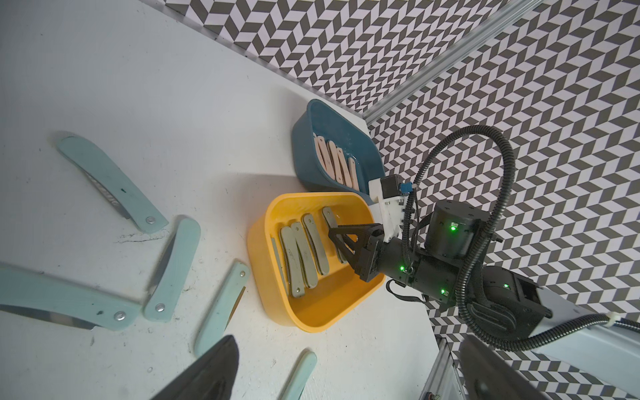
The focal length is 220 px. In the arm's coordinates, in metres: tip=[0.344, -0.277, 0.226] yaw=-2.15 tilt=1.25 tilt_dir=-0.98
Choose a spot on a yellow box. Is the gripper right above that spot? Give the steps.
Yellow box: pixel (312, 311)
Going straight down, the gripper lands at: (171, 359)
Gap right in the image: about 0.155 m
Gap up in the image: about 0.061 m
Image right, in the arm's axes = (cos(yaw), sin(yaw)) = (cos(-2.15), sin(-2.15)) = (-0.547, -0.837)
Image up, in the arm's axes = (-sin(yaw), cos(yaw)) = (0.837, -0.547)
Move = gap right * image right + gap up * image up = 0.155 * (-0.547, -0.837) + 0.061 * (0.837, -0.547) = (-0.034, -0.163) m
Target = tip + move = (0.344, -0.277) + (-0.034, -0.163) = (0.310, -0.440) m
Length of the move = sqrt((-0.034)^2 + (-0.163)^2) = 0.167 m
Lined up (within 0.02 m)? 0.167 >= 0.02, so no
